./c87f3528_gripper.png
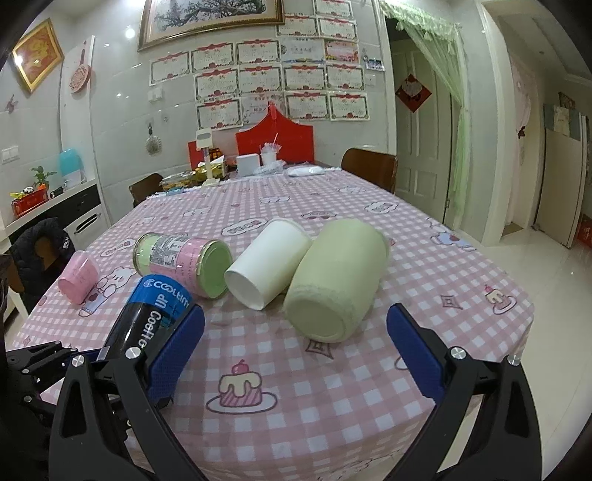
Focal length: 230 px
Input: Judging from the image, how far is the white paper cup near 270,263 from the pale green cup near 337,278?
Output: 3 inches.
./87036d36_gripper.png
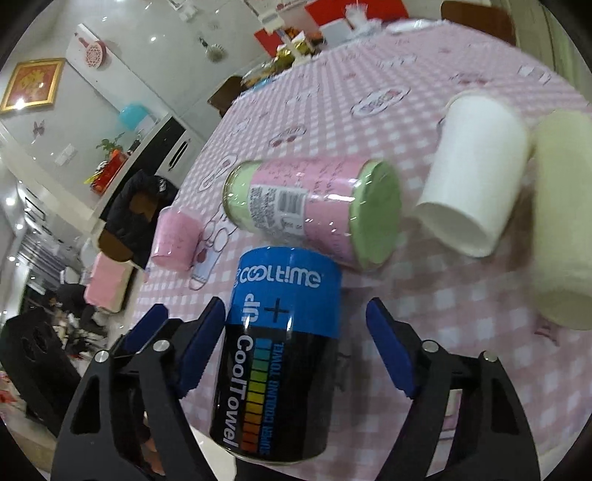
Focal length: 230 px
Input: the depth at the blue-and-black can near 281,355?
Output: 3 inches.
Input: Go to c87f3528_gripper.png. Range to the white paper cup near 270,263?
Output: 9 inches.
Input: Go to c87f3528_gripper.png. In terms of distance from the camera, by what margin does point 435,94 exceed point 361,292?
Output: 54 inches.
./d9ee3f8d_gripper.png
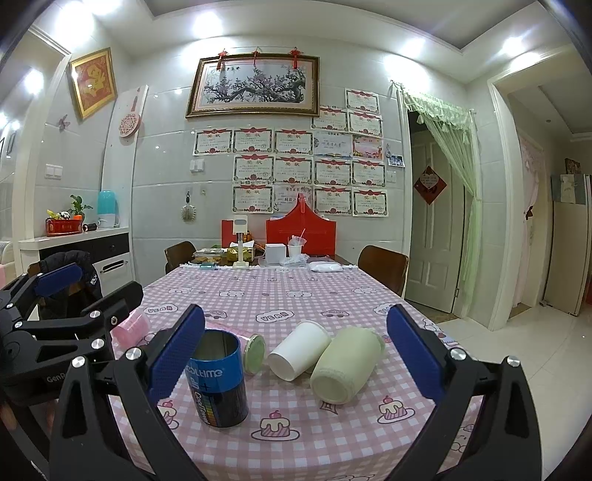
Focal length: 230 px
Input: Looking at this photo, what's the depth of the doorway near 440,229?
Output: 82 inches.
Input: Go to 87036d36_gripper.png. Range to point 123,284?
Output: 79 inches.
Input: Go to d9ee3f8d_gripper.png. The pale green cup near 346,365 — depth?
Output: 10 inches.
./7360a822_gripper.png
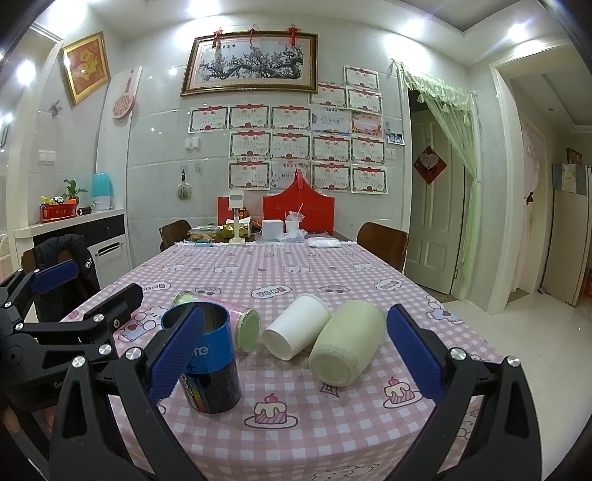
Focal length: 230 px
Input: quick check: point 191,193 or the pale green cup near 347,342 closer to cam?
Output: The pale green cup near 347,342.
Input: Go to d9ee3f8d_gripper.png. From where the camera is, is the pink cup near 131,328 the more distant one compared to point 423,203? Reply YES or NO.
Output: NO.
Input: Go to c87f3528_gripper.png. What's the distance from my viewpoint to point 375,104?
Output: 51 inches.
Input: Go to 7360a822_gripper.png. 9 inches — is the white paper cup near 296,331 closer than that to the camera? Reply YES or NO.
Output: NO.
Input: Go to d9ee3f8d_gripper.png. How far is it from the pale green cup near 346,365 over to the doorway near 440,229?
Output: 93 inches.
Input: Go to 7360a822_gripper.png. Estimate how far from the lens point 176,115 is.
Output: 51 inches.
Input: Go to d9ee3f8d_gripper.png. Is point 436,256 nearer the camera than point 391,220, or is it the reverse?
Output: Point 391,220.
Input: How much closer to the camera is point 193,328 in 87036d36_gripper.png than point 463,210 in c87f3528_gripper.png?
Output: 68 inches.
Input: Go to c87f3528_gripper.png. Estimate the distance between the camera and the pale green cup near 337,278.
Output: 7 inches.
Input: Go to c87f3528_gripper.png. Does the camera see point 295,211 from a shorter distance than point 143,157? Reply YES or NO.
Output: YES.
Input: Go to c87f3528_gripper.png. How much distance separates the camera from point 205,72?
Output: 41 inches.
